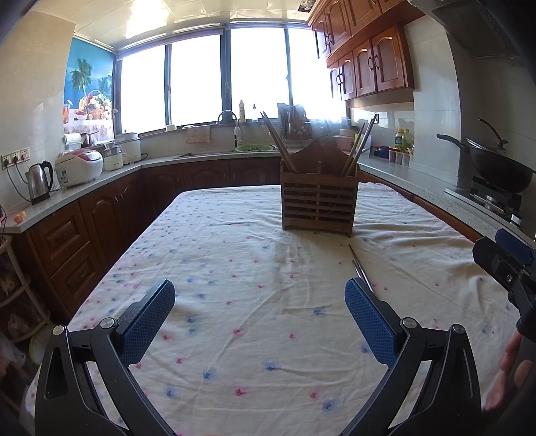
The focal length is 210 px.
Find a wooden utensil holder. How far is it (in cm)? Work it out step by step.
Position in the image: (315, 202)
Edges: (281, 196), (356, 201)
Span in the image = √((356 - 281)² + (201 - 196)²) = 75 px
Actual span ≈ 14.0 cm
Depth = focal length · actual span / span in the image = 210 · 14.0 / 75 = 39.2 cm
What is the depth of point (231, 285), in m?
0.260
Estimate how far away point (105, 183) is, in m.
0.963
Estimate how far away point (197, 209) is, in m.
0.533
